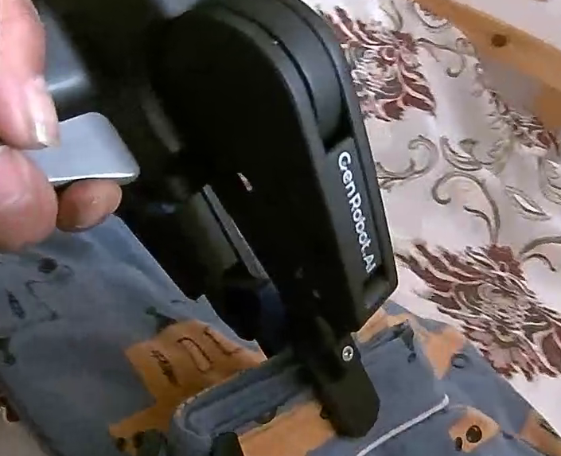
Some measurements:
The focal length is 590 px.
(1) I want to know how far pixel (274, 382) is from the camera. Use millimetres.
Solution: Roughly 181 millimetres from the viewpoint.
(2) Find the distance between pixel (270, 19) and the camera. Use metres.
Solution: About 0.117 metres from the camera.
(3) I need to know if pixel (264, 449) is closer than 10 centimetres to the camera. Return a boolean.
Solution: False
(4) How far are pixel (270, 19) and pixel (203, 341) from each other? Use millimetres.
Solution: 149 millimetres
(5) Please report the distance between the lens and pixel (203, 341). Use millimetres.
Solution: Estimated at 234 millimetres.
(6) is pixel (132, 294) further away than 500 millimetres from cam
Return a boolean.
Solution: False
